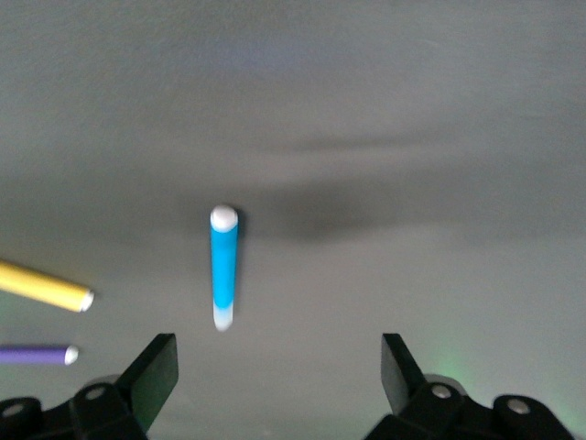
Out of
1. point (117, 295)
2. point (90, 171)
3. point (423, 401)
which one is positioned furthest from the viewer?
point (117, 295)

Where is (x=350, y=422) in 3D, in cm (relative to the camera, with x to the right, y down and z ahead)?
(7.7, 28.1, 49.3)

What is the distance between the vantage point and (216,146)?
17.1cm

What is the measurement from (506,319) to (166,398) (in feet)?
0.815

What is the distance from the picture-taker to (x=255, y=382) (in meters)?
0.407

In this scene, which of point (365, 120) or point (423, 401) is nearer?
point (423, 401)

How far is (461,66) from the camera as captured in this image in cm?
13.5

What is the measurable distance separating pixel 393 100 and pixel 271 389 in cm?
37.5

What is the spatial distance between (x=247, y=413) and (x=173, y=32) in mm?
502

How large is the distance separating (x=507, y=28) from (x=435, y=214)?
0.095 meters

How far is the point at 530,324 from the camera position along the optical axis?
27.2cm

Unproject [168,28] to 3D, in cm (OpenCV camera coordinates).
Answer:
(-4.8, -7.3, 13.3)

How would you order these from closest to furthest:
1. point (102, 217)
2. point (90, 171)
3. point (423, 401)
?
1. point (423, 401)
2. point (90, 171)
3. point (102, 217)

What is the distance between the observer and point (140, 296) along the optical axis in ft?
0.923

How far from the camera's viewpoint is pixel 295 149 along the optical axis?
16.9 centimetres

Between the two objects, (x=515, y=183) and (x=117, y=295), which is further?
(x=117, y=295)

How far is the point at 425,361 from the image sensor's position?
335 millimetres

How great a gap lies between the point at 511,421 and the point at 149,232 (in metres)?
0.203

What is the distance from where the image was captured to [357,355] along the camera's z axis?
1.096ft

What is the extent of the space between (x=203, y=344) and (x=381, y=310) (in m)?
0.175

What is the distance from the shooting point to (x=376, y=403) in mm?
430

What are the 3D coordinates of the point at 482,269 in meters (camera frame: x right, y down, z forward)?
(0.120, 0.031, 0.226)

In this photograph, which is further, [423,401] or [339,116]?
[339,116]
